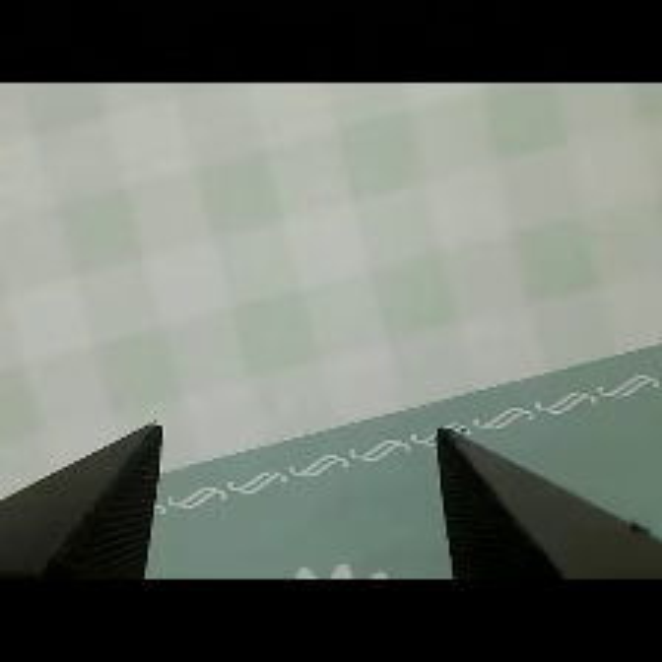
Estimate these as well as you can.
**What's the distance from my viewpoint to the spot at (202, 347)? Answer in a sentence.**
It's about 0.385m away.

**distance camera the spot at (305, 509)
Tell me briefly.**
0.390m.

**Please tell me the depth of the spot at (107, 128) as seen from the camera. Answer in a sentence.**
The camera is 0.378m from the spot at (107, 128).

